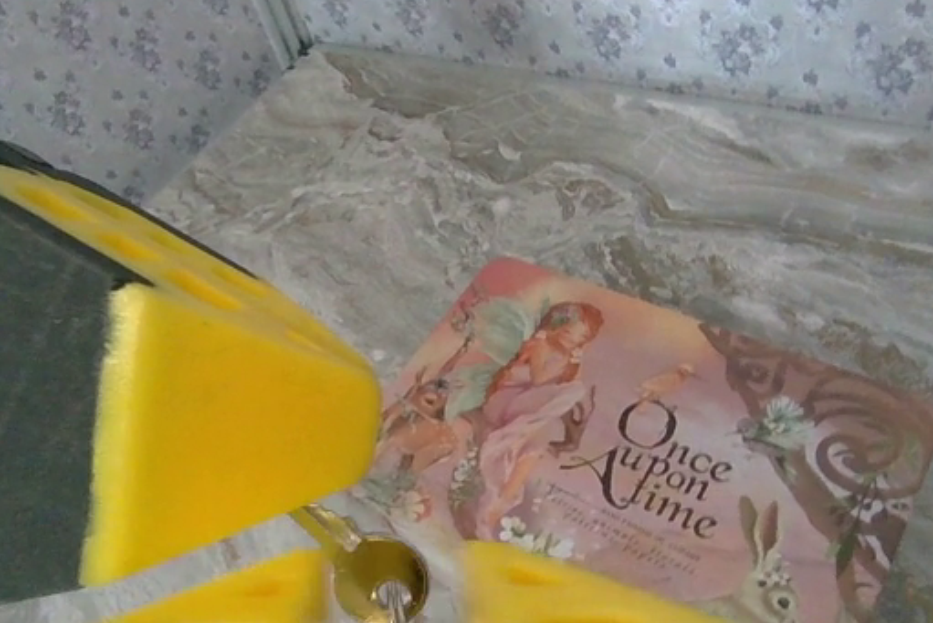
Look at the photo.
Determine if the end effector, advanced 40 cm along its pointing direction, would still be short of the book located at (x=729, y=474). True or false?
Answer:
False
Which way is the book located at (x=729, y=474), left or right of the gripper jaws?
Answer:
Right
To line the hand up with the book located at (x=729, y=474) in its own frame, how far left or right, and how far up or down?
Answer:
15.3 cm to the right, 13.7 cm down
